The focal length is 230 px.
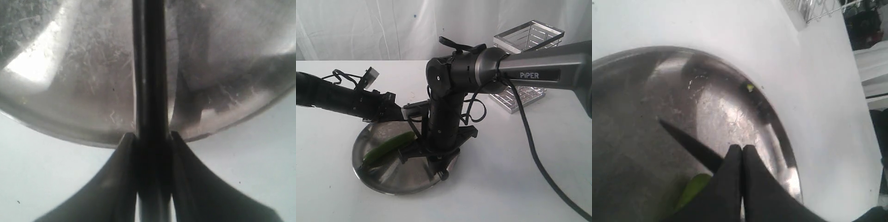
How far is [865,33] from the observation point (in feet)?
14.081

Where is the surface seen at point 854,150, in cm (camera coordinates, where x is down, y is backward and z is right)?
(10.7, -49.5, 24.9)

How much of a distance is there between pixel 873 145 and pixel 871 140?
1.8 centimetres

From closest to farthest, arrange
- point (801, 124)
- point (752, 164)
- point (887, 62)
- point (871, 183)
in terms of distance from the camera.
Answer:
point (752, 164) < point (801, 124) < point (871, 183) < point (887, 62)

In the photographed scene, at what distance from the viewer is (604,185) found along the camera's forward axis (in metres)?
0.127

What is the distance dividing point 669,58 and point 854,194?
431mm

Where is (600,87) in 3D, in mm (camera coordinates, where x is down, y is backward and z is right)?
(-8, -131, -79)

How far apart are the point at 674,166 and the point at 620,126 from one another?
0.151 ft

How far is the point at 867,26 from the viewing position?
14.307ft

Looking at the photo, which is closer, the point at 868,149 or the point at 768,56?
the point at 768,56

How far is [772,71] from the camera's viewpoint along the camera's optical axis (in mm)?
295

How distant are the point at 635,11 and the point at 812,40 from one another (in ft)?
1.162

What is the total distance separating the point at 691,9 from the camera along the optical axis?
0.207m

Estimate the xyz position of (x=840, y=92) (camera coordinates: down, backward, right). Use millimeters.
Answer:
(-20, -518, 231)

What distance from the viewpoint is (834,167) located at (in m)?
0.387

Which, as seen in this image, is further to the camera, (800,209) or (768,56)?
(768,56)

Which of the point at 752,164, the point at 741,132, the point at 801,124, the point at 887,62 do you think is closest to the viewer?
the point at 752,164

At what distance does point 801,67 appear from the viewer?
0.372m

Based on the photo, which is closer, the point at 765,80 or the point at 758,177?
the point at 758,177

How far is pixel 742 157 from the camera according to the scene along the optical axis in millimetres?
100

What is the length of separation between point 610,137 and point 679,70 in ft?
0.225

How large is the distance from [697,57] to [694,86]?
23 millimetres

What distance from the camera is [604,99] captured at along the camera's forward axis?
5.27 inches
